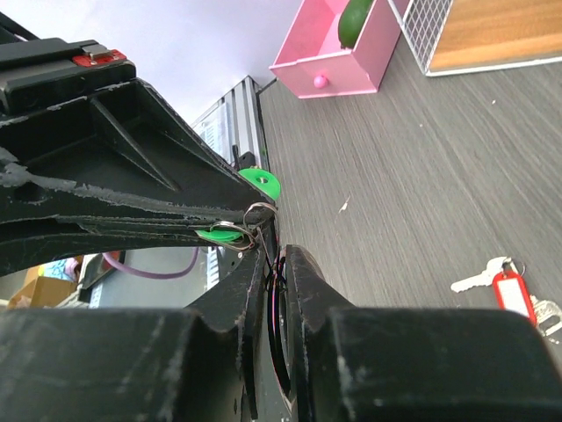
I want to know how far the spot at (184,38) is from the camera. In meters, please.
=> Roughly 0.605m from the viewpoint.
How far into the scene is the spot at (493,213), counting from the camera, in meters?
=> 0.304m.
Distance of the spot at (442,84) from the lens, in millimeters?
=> The depth is 391mm.
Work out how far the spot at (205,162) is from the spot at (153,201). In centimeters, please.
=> Around 3.1cm, point to point.
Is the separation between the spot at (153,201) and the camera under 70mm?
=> no
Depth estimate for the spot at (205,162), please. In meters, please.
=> Somewhere near 0.143m.
